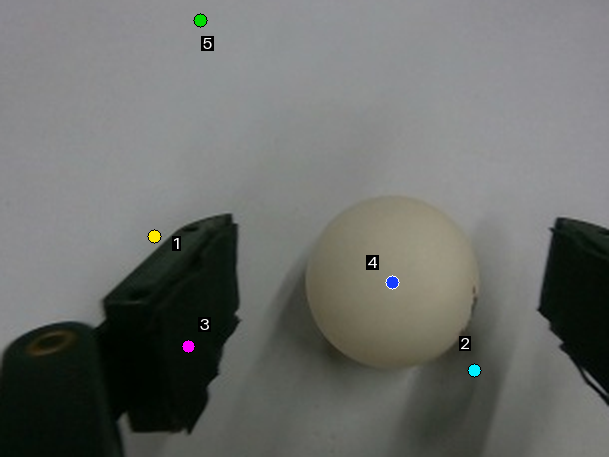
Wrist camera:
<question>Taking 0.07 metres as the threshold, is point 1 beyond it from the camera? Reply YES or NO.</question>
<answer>YES</answer>
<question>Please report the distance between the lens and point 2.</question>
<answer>roughly 0.109 metres</answer>
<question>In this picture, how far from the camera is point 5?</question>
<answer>roughly 0.171 metres</answer>
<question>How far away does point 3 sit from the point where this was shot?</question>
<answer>roughly 0.071 metres</answer>
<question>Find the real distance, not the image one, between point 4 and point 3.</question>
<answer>roughly 0.038 metres</answer>
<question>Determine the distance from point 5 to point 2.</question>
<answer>roughly 0.157 metres</answer>
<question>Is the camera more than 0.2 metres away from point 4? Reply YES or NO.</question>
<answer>NO</answer>
